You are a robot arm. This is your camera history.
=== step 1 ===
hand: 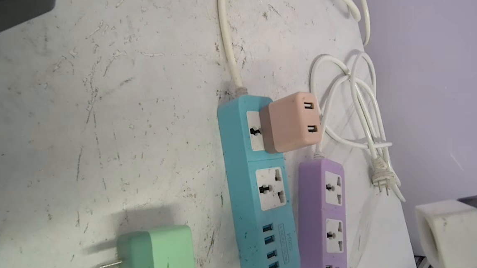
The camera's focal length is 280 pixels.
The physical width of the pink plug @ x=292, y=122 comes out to 50 mm.
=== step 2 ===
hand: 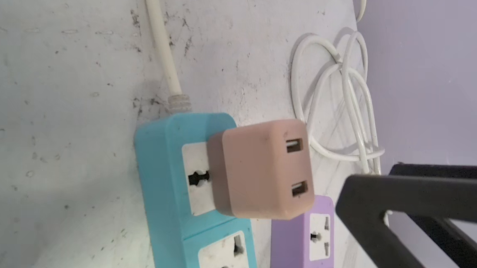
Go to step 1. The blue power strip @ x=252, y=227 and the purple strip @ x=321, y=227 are 95 mm apart.
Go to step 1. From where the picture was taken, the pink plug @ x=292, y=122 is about 229 mm away.
